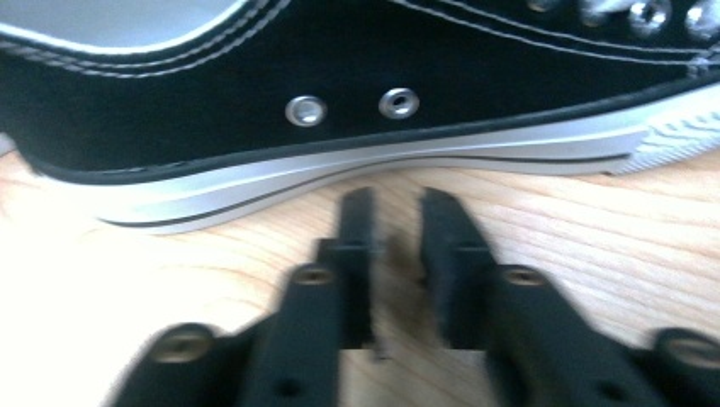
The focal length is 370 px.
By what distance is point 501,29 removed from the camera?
8.6 cm

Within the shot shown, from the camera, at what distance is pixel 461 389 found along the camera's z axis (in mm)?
92

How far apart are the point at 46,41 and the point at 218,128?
0.04 metres

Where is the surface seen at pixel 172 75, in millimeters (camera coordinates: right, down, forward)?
(-43, -30, 85)

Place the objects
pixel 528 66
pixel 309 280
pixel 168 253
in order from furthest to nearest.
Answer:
1. pixel 168 253
2. pixel 528 66
3. pixel 309 280

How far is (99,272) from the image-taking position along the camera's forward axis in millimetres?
118

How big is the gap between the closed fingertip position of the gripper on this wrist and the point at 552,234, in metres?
0.05

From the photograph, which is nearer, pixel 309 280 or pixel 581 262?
pixel 309 280

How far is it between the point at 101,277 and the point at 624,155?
0.551 ft

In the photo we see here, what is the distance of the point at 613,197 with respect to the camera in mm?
119

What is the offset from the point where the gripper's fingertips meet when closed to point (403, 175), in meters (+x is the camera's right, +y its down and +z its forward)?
(0.005, -0.017, 0.004)

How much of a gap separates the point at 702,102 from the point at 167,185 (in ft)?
0.49

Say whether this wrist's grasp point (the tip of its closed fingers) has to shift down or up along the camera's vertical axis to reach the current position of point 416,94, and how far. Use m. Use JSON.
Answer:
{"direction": "up", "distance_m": 0.037}

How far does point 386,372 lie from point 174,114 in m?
0.09

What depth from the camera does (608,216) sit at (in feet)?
0.38

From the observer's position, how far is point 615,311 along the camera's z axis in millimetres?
105

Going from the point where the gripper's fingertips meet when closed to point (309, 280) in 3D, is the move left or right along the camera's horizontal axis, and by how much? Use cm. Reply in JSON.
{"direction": "left", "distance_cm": 1.9}

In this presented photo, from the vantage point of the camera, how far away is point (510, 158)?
0.12 m

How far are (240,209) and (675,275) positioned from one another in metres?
0.14

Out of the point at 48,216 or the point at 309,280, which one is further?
the point at 48,216

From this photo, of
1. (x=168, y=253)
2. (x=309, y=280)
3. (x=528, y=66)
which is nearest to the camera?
(x=309, y=280)

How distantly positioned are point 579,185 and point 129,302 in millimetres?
149

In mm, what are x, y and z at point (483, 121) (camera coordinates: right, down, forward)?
(35, -23, 104)

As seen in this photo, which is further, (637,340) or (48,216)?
(48,216)

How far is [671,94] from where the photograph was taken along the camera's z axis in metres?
0.10

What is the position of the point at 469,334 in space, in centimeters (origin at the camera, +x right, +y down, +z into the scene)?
(2.4, 2.8, 7.9)

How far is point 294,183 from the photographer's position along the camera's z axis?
4.44 inches
